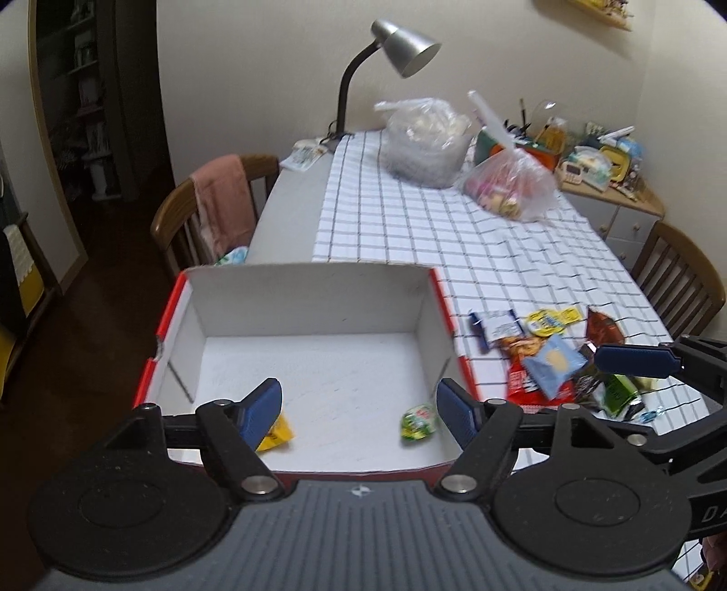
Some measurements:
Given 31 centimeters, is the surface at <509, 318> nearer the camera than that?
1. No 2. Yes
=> 1.
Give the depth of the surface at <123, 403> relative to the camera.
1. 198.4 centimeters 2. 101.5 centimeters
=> 2.
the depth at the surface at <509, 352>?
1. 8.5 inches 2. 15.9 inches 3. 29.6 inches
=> 2.
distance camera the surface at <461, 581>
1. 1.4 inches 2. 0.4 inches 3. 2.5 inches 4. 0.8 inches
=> 1.
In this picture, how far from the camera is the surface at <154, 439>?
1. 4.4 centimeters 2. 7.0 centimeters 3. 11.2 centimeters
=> 2.
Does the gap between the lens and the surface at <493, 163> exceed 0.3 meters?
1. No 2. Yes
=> 2.
